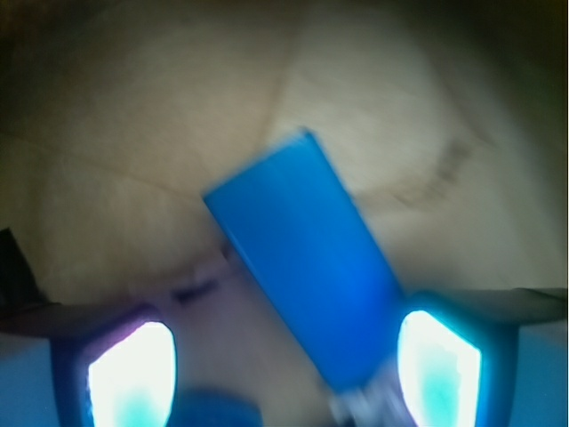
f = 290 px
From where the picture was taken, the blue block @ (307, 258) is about 7.0 cm away.
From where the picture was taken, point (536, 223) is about 8.9 cm away.
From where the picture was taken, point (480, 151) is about 9.0 cm away.
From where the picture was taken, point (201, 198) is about 8.8 cm away.
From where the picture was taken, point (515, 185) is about 8.9 cm away.
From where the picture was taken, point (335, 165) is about 8.9 cm away.
